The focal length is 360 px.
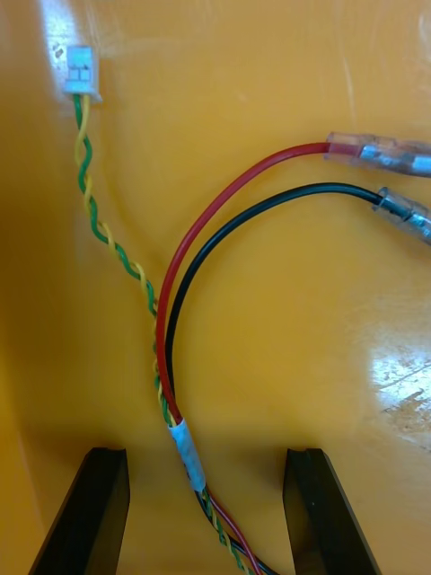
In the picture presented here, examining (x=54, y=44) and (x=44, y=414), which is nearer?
(x=54, y=44)

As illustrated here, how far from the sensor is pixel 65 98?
0.067m

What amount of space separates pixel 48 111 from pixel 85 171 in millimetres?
14

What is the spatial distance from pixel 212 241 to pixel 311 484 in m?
0.063

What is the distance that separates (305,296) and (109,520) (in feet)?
0.229

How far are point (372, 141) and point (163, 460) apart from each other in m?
0.094

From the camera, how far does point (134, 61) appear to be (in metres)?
0.064

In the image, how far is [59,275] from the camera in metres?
0.081

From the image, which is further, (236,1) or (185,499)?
(185,499)

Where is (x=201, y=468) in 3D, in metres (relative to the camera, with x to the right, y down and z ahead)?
(-0.002, 0.051, 0.099)

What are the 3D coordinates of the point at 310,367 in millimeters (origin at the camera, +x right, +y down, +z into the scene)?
(25, 20, 86)

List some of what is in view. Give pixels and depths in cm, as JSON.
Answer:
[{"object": "white plug", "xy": [80, 73], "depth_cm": 6.1}, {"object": "red lead", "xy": [242, 176], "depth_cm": 7.0}]

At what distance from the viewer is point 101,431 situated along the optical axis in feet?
0.321

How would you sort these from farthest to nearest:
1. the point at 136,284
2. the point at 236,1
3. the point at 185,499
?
the point at 185,499 > the point at 136,284 > the point at 236,1

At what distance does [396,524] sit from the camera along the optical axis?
10.4 centimetres

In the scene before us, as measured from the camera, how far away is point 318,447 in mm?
95

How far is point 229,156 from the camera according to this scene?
0.228ft

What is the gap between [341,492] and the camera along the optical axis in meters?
0.083
